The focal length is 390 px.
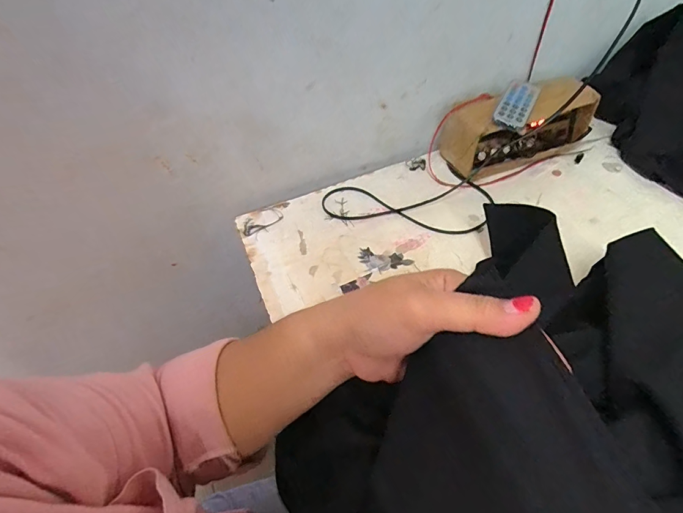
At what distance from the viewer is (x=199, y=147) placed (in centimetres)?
43.5

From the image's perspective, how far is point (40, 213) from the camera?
0.422 meters

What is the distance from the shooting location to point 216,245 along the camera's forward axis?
54.8cm

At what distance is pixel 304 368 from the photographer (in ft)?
0.822

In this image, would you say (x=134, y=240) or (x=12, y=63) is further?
(x=134, y=240)

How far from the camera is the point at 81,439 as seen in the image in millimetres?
213

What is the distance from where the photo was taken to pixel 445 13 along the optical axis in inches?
17.57

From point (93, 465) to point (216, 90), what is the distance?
32.7 centimetres

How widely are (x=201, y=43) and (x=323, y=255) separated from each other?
0.251 m

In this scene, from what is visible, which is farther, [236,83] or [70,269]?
[70,269]

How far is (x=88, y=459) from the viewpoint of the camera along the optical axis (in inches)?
8.27

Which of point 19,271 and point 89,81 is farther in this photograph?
point 19,271

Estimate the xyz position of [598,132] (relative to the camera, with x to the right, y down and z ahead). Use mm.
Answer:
(365, -176, 549)

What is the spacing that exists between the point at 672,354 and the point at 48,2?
1.428ft

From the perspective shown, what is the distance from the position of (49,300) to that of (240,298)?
25.0 cm

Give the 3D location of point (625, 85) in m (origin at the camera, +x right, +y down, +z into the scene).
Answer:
(0.396, -0.238, 0.539)

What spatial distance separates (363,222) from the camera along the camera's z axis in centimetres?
48.6

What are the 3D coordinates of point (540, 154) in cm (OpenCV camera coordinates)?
(27.0, -13.9, 52.6)

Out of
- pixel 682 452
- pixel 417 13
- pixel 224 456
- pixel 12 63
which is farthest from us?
pixel 417 13

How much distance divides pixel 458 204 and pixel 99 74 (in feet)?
1.306

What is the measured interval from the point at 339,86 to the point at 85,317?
46.4cm

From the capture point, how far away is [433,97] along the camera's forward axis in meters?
0.520

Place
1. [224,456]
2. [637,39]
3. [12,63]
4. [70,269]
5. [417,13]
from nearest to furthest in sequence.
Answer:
[224,456]
[12,63]
[417,13]
[70,269]
[637,39]
